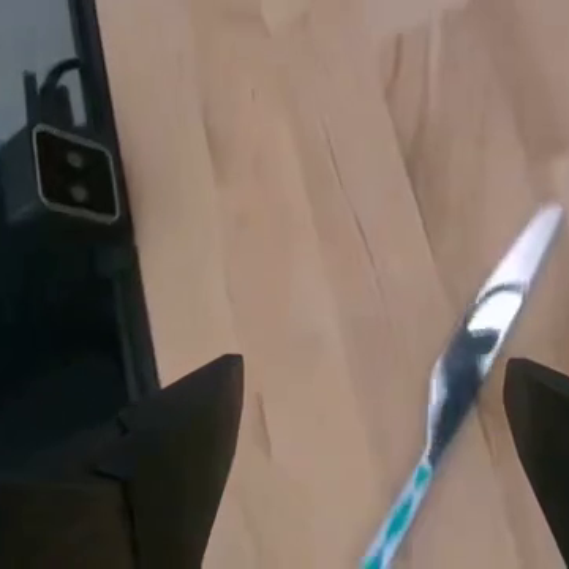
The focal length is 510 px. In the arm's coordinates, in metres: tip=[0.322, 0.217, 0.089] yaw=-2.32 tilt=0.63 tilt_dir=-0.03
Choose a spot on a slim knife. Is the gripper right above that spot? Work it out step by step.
Slim knife: pixel (476, 356)
Spot straight below the gripper: (473, 359)
Error right in the image ≈ 0.001 m
Error up in the image ≈ 0.001 m
Image right, in the arm's axes = (cos(yaw), sin(yaw)) = (cos(-2.32), sin(-2.32)) = (-0.681, -0.732)
Image up, in the arm's axes = (-sin(yaw), cos(yaw)) = (0.732, -0.681)
Move = error right × image right + error up × image up = 0.001 × (-0.681, -0.732) + 0.001 × (0.732, -0.681) = (0.000, -0.001) m
Target = tip + move = (0.322, 0.217) + (0.000, -0.001) = (0.322, 0.216) m
Distance to move = √(0.000² + (-0.001)²) = 0.001 m
Lined up (within 0.02 m)? 0.001 < 0.02, so yes
